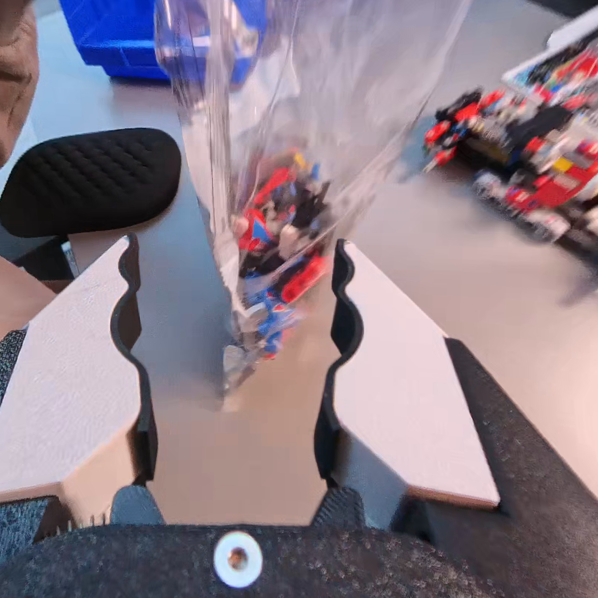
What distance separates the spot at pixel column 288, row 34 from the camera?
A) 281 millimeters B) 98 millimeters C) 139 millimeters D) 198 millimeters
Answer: C
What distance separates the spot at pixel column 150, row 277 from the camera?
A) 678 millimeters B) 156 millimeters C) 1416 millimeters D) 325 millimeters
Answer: D
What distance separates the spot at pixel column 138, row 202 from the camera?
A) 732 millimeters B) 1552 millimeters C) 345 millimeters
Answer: C
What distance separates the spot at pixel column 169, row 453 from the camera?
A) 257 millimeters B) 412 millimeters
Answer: A
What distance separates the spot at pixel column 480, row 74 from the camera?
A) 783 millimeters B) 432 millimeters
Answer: B
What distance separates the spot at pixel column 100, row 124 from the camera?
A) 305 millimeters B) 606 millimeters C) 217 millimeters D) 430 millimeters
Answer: D
